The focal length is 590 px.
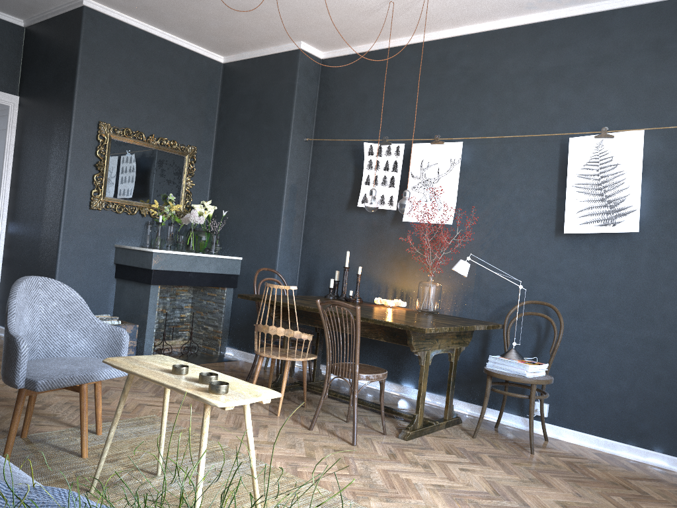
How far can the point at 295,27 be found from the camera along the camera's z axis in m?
5.04

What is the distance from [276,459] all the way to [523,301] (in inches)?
82.8

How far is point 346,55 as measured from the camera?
17.8ft

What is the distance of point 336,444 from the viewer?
336 centimetres

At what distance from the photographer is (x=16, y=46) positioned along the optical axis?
560cm

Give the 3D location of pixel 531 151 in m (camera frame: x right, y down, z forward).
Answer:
(1.41, -0.81, 4.28)

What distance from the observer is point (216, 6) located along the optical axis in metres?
4.79

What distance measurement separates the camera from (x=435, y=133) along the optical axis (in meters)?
4.79

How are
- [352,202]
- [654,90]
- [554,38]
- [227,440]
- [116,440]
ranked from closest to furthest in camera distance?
[116,440], [227,440], [654,90], [554,38], [352,202]

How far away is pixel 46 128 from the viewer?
5220 mm

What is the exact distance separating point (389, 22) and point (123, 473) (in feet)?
12.5

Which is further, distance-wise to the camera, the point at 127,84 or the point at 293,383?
the point at 127,84

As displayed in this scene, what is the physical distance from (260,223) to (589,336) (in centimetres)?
307

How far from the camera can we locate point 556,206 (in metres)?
4.14

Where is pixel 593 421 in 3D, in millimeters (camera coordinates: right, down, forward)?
(1696, 1053, 3902)

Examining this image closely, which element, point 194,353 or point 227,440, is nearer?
point 227,440

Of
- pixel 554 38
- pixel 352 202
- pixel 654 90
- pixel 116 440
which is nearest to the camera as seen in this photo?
pixel 116 440

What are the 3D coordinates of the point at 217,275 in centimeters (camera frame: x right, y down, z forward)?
(-114, 11, 554)

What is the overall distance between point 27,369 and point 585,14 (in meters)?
4.10

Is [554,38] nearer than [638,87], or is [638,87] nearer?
[638,87]

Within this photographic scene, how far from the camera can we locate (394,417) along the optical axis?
4097 mm

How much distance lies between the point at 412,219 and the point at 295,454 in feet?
7.49

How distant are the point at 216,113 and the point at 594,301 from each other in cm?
410
